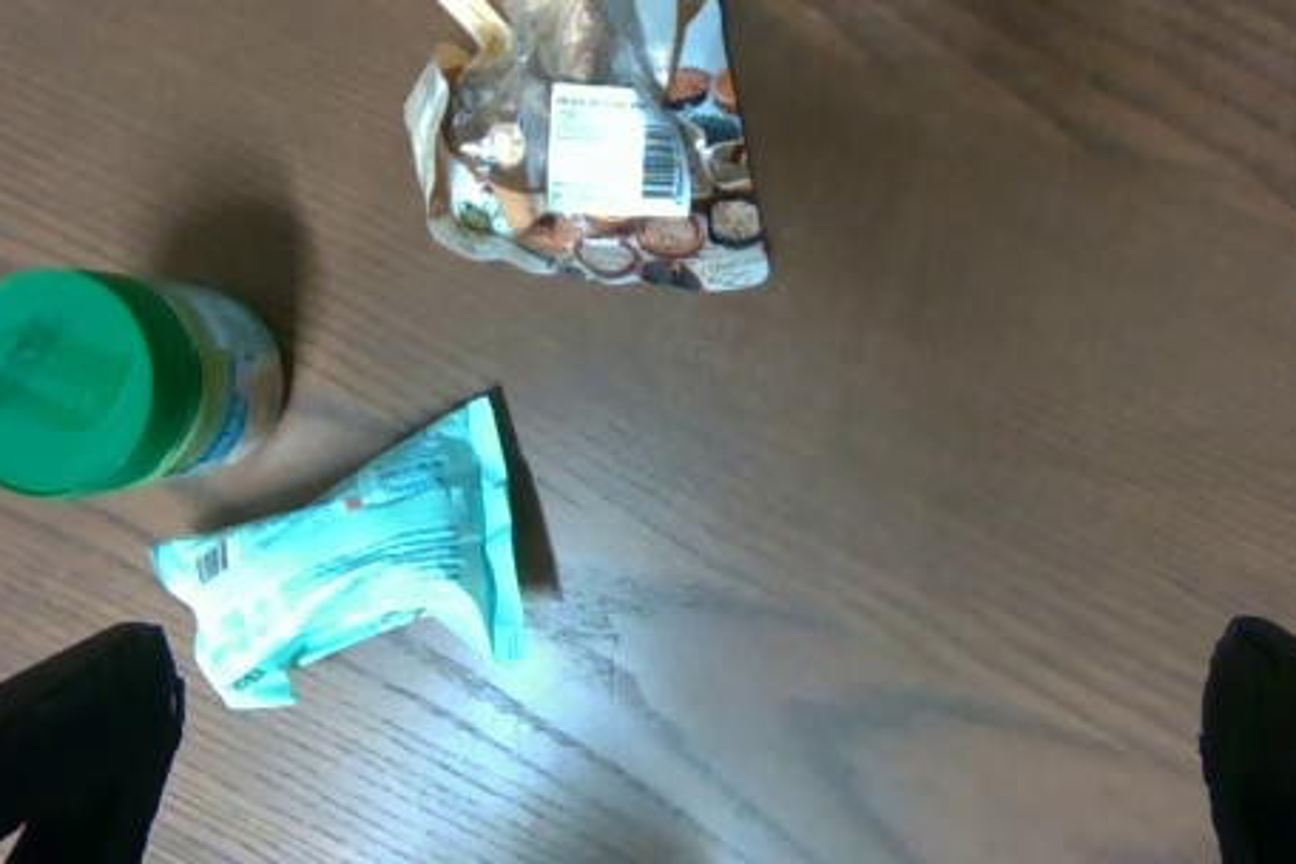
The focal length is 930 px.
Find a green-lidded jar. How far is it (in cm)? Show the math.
Pixel: (112, 385)
Edges: (112, 277), (112, 490)
Size in the image = 490 − 277 = 213 px
Real size ≈ 6.0 cm
Depth = focal length × real size ÷ size in the image = 930 × 6.0 ÷ 213 = 26.2 cm
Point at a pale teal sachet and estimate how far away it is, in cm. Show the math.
Pixel: (390, 552)
Edges: (197, 661), (511, 522)
Size in the image = √((511 − 197)² + (661 − 522)²) = 343 px
Real size ≈ 10.9 cm
Depth = focal length × real size ÷ size in the image = 930 × 10.9 ÷ 343 = 29.6 cm
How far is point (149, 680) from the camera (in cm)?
8.7
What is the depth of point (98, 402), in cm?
25.5
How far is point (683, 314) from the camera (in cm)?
32.2
